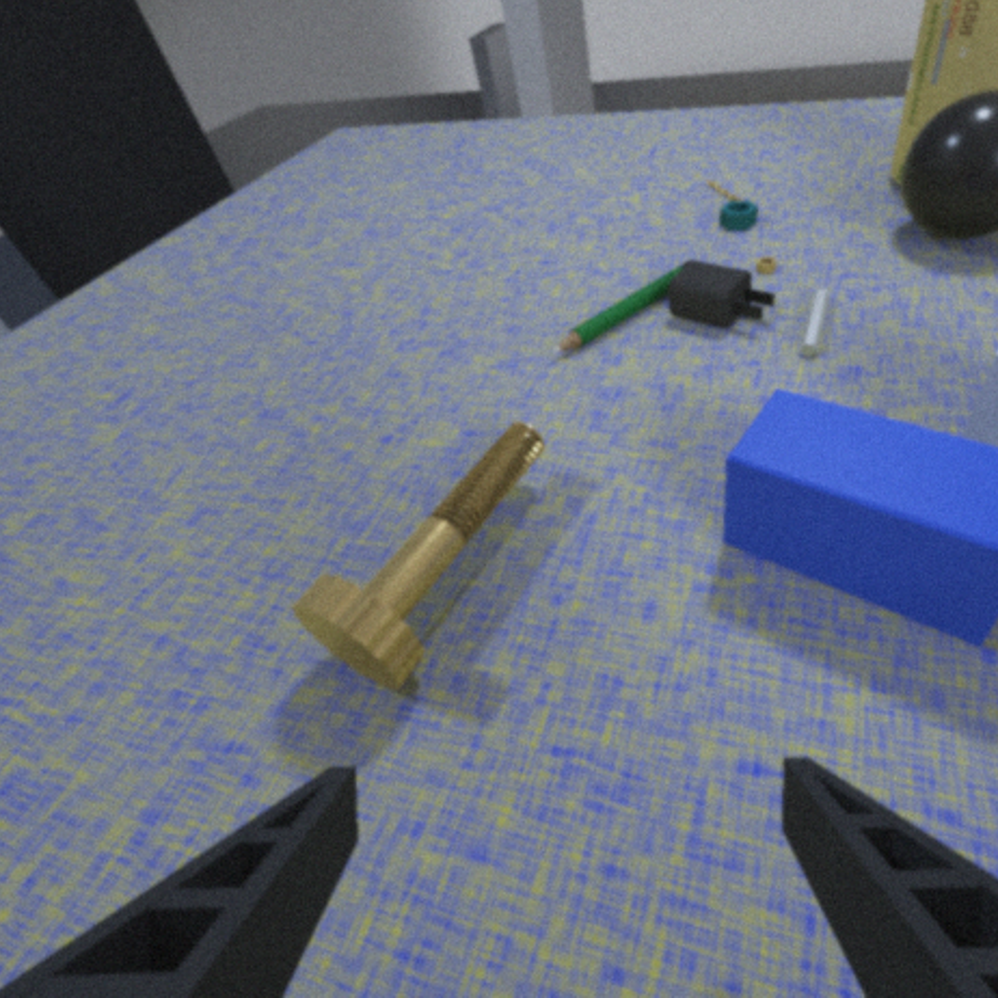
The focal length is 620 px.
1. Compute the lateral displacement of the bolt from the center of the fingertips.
left 47 mm
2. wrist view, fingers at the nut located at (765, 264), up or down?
up
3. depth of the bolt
186 mm
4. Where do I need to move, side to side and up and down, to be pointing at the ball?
right 188 mm, up 185 mm
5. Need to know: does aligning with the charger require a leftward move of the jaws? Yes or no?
no
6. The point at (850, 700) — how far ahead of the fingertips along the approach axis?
61 mm
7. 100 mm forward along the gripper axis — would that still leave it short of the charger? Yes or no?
yes
